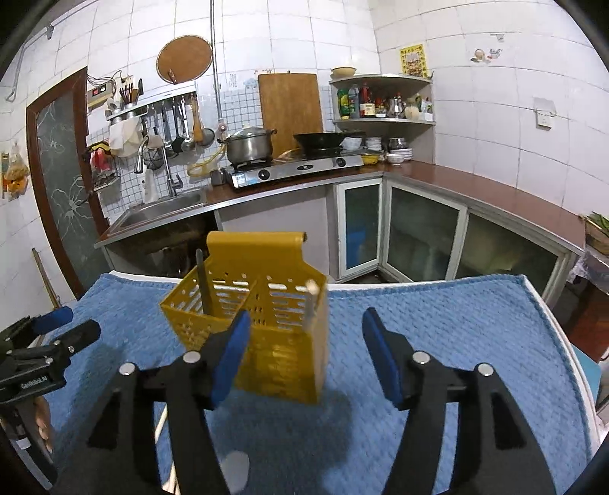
Guess how far the spot at pixel (322, 434) is from the lens. Answer in a sentence.
The camera is 7.2 in from the spot at pixel (322, 434).
Tell me: the spot at pixel (385, 176) or the spot at pixel (349, 91), which is nearer the camera? Answer in a sentence.
The nearer one is the spot at pixel (385, 176).
The spot at pixel (174, 305) — depth? Answer in a sentence.
The depth is 8.1 in.
Say how far the spot at pixel (354, 51) is from the spot at pixel (349, 91). Tell me briefly.
Roughly 18.1 in.
At what distance from the camera does the spot at pixel (354, 51) appear? Answer in a sentence.
It's roughly 52.9 in from the lens.
Report the depth value at the spot at pixel (139, 297). Tell me briefly.
Maybe 15.5 in.
Compute the norm of the vector from the spot at pixel (278, 334) to the spot at pixel (385, 176). Tell me briefly.
Just about 48.3 in.
please estimate depth for the spot at pixel (278, 334)
Tell me briefly.
Depth: 6.4 in.
